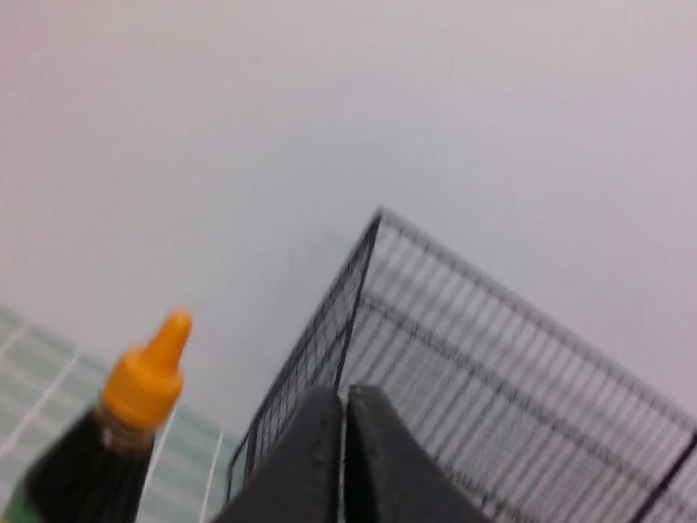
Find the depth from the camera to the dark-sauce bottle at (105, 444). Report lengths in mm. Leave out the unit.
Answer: 237
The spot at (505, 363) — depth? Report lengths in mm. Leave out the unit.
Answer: 567
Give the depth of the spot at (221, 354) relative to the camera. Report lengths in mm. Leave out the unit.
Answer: 552
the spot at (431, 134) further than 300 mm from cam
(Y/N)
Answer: Y
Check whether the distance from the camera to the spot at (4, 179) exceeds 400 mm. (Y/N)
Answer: Y
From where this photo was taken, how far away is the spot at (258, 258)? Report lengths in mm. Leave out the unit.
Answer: 534
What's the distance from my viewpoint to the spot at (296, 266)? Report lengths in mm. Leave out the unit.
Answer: 536
